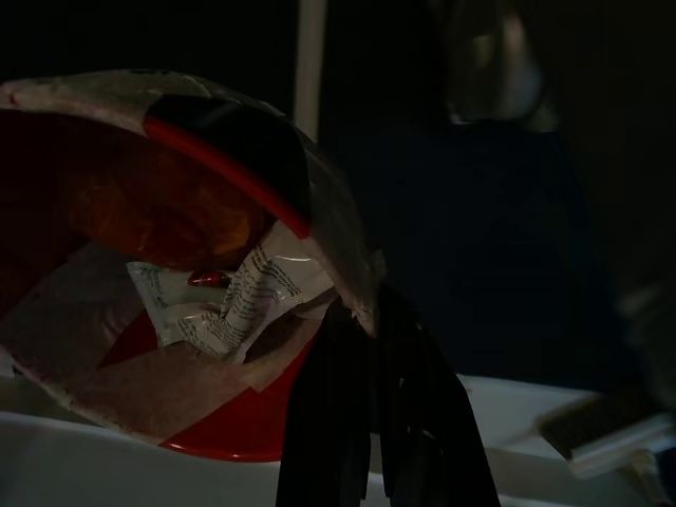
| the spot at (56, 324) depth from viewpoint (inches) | 5.4 |
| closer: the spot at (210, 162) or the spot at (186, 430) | spot at (210, 162) |
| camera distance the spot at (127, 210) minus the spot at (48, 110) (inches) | 2.4 |
